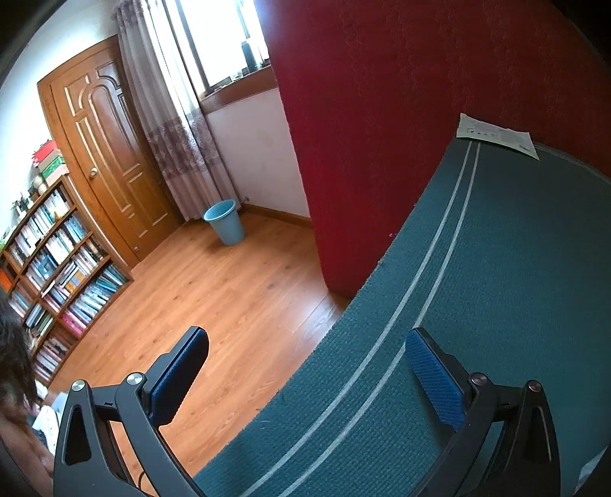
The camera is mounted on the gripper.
Prompt: Quick one: the point at (395, 132) or the point at (287, 256), which is farther out from the camera? Reply in plain English.
Response: Looks like the point at (287, 256).

Prompt: How far from the camera would you say the point at (403, 78) is? (Unit: centimetres) Reply in plain English.
Response: About 31.3 centimetres from the camera.

Prompt: Going by depth from the camera, is the point at (179, 326) the nearer one relative to the point at (330, 435)?
Response: No.

Prompt: Find the distance between the point at (206, 262) and the camera. (Unit: centimetres) Reply in plain English.
Response: 151.9 centimetres.

Prompt: Tell me how far into the scene the point at (184, 296) sits, measured from the camera. (Unit: centimetres) Reply in plain English.
Response: Approximately 132.3 centimetres.

